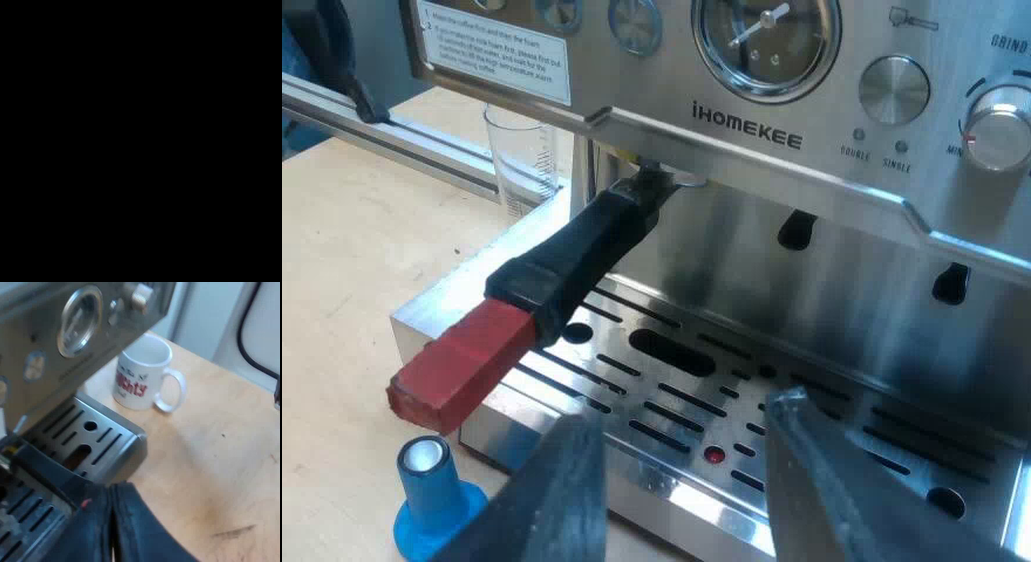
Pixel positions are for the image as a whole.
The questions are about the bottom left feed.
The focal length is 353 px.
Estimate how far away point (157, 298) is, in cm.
30.2
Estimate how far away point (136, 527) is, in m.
0.086
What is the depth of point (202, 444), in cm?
55.2
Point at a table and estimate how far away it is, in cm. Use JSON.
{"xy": [214, 457], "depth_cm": 53.8}
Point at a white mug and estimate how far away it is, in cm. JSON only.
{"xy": [144, 372], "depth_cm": 52.3}
